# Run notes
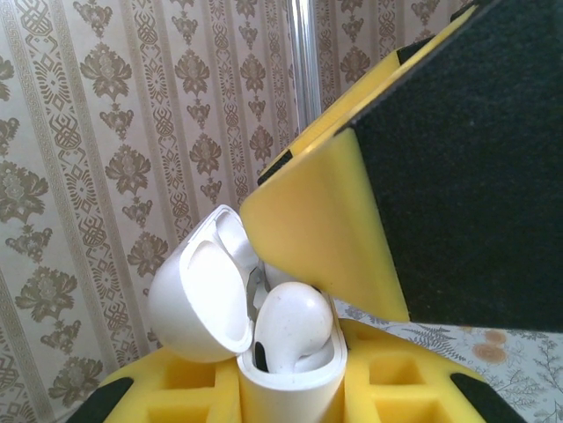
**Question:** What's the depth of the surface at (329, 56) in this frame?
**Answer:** 726 mm

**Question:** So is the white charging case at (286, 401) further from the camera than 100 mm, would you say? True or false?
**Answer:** false

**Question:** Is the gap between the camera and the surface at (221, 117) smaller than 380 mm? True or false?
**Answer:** false

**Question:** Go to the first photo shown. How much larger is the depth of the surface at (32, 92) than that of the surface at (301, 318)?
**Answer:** 346 mm

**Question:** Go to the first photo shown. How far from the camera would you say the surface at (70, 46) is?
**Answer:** 430 mm

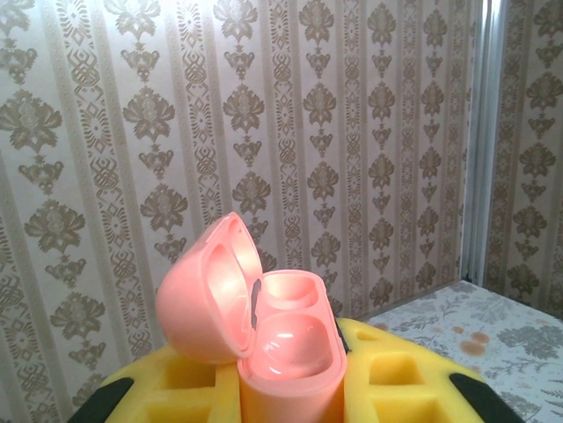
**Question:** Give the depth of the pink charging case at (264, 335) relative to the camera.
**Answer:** 76 mm

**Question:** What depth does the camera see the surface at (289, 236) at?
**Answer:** 624 mm

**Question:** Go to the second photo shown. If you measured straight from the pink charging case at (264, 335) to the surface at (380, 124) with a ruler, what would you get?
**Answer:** 653 mm

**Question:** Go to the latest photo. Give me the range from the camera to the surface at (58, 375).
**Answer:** 492 mm

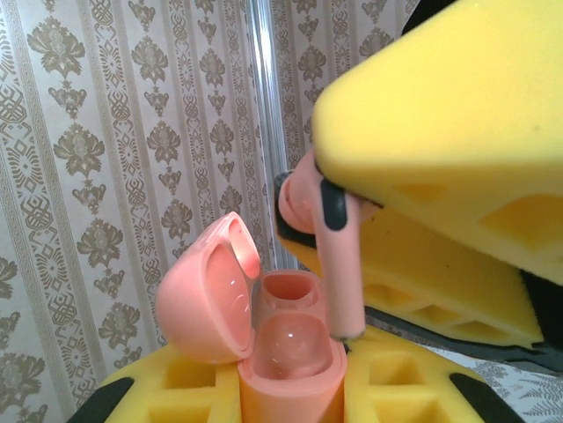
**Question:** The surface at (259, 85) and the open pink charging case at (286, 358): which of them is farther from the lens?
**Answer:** the surface at (259, 85)

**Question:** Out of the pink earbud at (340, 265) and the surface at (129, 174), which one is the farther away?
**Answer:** the surface at (129, 174)

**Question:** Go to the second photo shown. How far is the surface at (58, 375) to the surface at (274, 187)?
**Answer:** 431 mm

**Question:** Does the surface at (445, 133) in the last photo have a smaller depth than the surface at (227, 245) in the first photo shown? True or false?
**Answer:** true

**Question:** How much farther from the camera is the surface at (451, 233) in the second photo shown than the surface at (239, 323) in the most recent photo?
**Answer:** 770 mm

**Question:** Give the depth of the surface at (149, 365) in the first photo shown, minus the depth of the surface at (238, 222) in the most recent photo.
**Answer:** -40 mm

